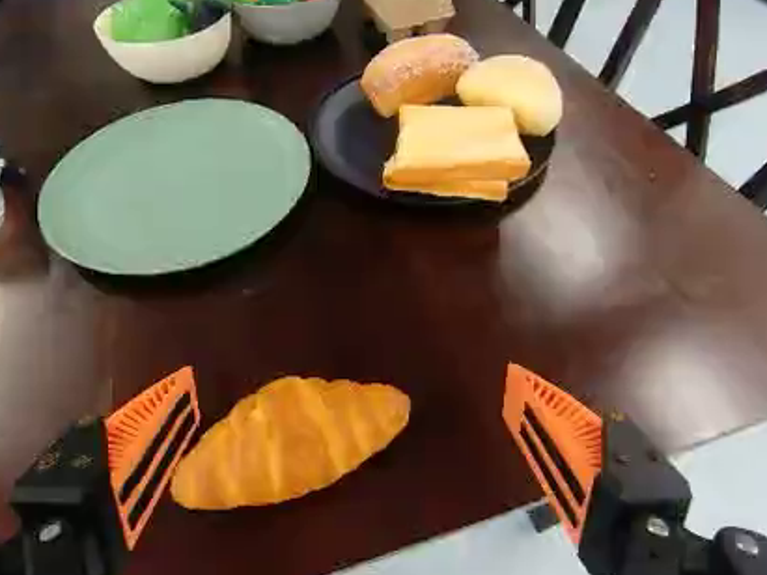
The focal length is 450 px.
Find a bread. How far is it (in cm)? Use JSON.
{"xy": [297, 435], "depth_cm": 24.5}
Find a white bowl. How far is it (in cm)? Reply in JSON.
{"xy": [172, 62], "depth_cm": 53.4}
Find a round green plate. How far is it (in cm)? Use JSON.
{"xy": [176, 185], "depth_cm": 44.0}
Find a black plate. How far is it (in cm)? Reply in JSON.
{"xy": [351, 137], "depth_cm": 48.2}
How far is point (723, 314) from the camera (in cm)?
32.9
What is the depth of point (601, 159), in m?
0.442
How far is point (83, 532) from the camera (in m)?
0.111
